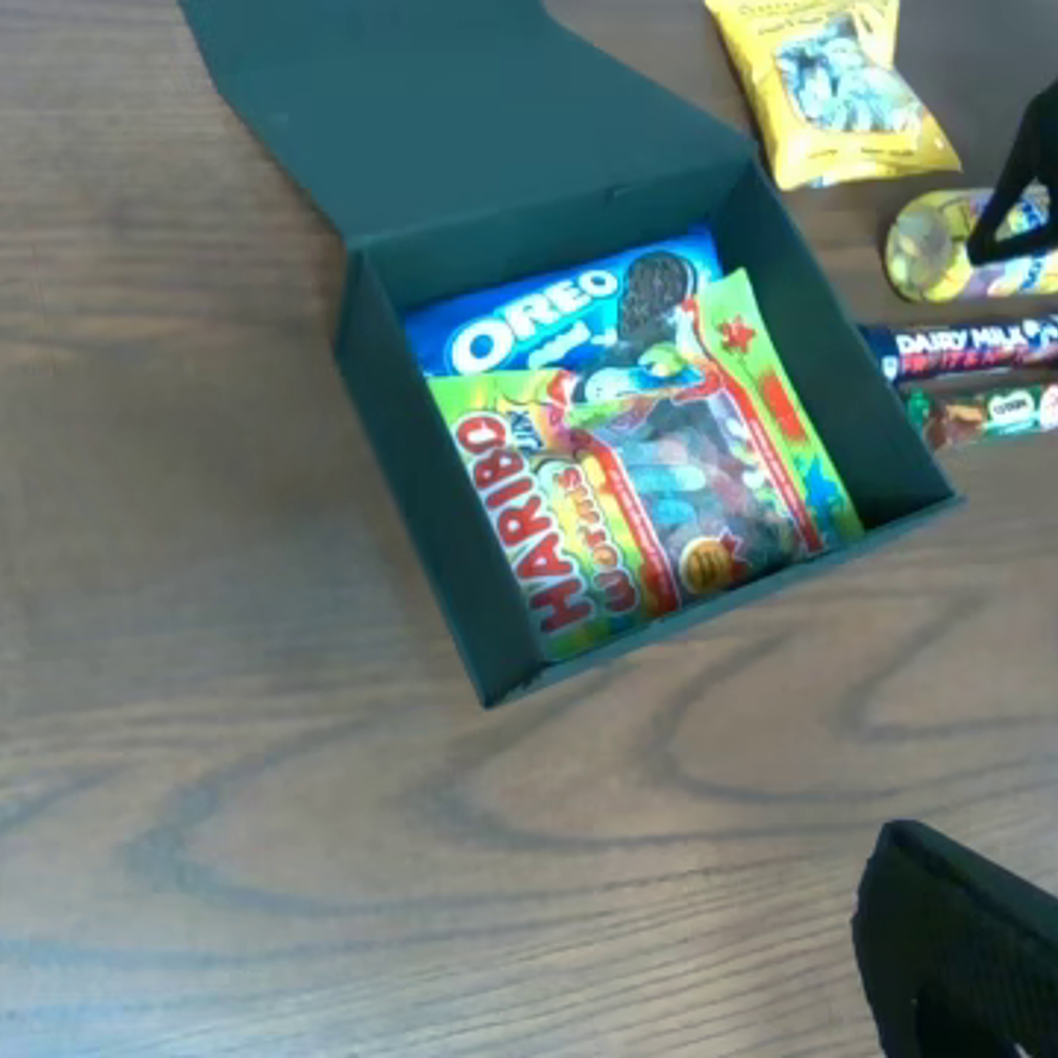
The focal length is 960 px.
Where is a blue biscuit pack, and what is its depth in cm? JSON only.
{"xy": [586, 318], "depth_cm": 43.4}
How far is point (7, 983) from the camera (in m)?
0.340
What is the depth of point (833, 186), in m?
0.535
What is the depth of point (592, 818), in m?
0.395
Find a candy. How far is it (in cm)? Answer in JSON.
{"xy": [924, 351], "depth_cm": 47.9}
